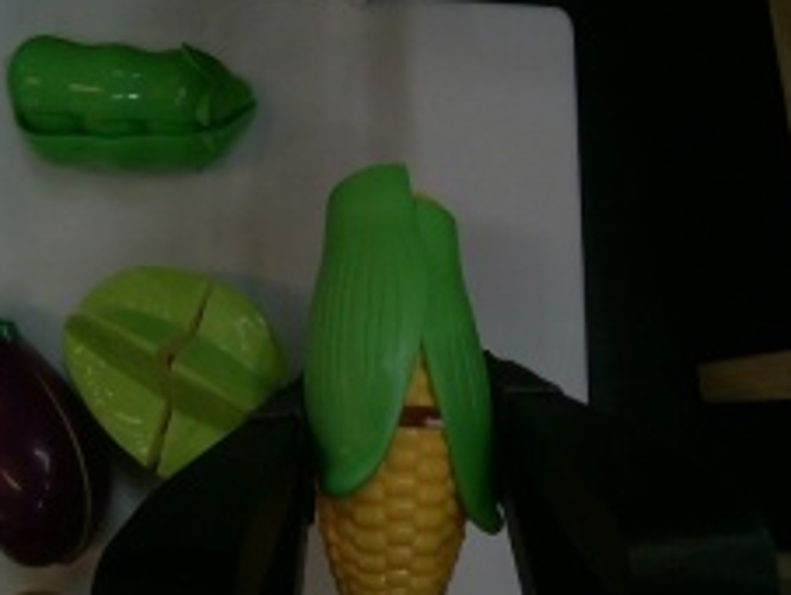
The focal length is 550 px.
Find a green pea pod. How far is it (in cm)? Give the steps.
Location: (75, 103)
Edge pixels: (13, 96), (251, 114)
Span in pixels = √((251 − 13)² + (114 − 96)²) = 239 px
True span ≈ 7.1 cm
Depth = focal length × true span ÷ span in pixels = 550 × 7.1 ÷ 239 = 16.3 cm
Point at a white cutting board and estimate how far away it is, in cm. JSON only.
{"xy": [477, 103], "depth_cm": 20.0}
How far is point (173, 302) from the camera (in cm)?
16.4
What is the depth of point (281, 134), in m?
0.193
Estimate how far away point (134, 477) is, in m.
0.172
